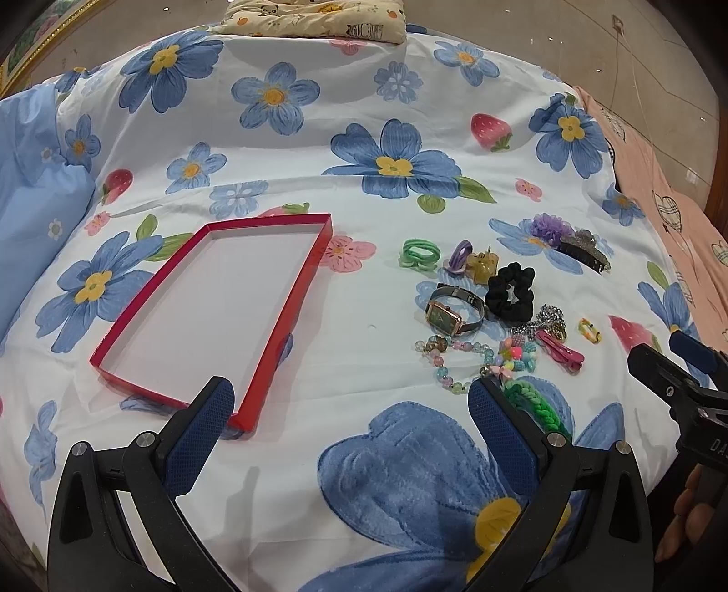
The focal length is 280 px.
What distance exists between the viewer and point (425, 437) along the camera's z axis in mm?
154

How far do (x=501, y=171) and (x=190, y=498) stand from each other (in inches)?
29.26

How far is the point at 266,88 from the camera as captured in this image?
1.449 feet

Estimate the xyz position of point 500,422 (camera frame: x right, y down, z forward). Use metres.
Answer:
(0.050, 0.041, 0.078)

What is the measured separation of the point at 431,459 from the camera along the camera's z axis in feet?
0.487

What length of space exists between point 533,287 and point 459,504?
259 mm

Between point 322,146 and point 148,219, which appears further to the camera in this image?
point 322,146

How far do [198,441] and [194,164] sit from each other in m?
0.604

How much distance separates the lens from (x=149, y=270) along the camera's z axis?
33.7cm

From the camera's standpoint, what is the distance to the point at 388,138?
54.0cm

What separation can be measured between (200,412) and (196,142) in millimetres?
619

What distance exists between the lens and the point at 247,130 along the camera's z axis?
0.481 m

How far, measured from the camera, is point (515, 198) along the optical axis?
19.28 inches

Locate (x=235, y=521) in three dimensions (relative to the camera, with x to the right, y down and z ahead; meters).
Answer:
(-0.071, 0.137, 0.122)

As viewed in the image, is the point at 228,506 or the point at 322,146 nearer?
the point at 228,506

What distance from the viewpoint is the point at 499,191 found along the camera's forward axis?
0.493 metres

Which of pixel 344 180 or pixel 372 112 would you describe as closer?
pixel 344 180
